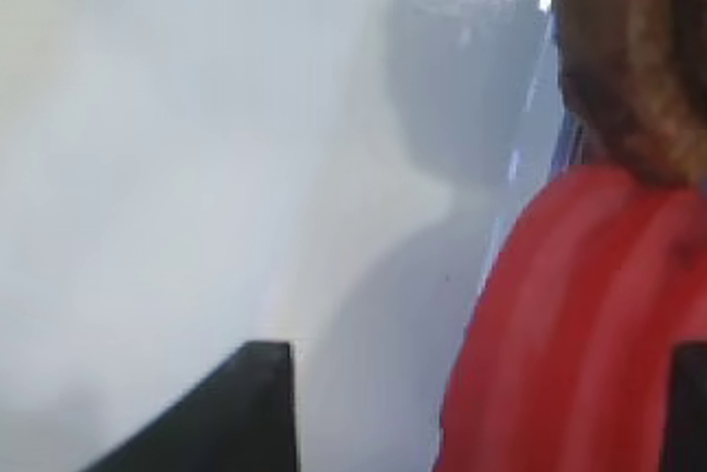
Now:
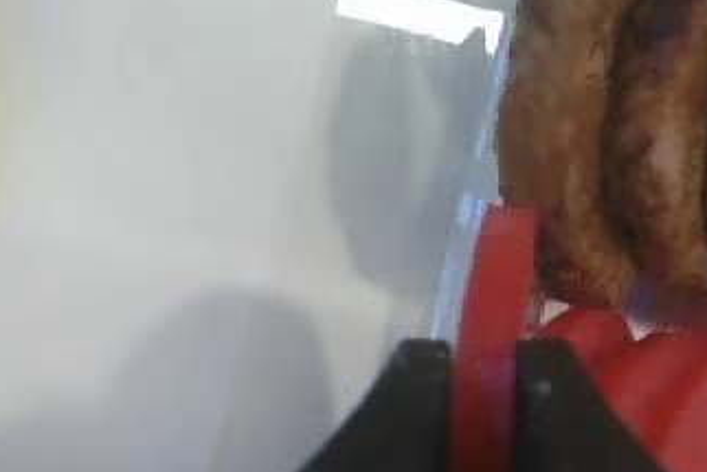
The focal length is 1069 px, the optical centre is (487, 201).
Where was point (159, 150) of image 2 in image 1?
[216, 30]
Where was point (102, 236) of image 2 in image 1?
[158, 119]
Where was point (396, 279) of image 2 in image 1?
[462, 171]
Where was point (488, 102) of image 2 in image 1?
out of view
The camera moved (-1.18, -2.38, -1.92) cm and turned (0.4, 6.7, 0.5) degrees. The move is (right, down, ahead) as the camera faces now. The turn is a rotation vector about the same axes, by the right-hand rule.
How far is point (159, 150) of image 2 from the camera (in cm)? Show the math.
Same point in image 1: (216, 30)
Lens distortion: small
With the camera's turn undone = (216, 30) rotated by (-0.4, -6.7, -0.5) degrees = (77, 34)
Shift in y = 34 - 150 = -116 px
Pixels from centre = 34 - 201 = -167 px
Depth = (focal length * move down - pixels from centre * move ahead) / shift = (1069 * (-2.38) - (-167) * (-1.92)) / (-116) = (-2544.22 - 320.64) / (-116) = -2864.86 / (-116) = 24.7 cm
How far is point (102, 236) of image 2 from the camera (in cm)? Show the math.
Same point in image 1: (158, 119)
Lens distortion: small
With the camera's turn undone = (158, 119) rotated by (-0.4, -6.7, -0.5) degrees = (15, 127)
Shift in y = 127 - 236 = -109 px
Pixels from centre = 127 - 201 = -74 px
Depth = (focal length * move down - pixels from centre * move ahead) / shift = (1069 * (-2.38) - (-74) * (-1.92)) / (-109) = (-2544.22 - 142.08) / (-109) = -2686.3 / (-109) = 24.6 cm
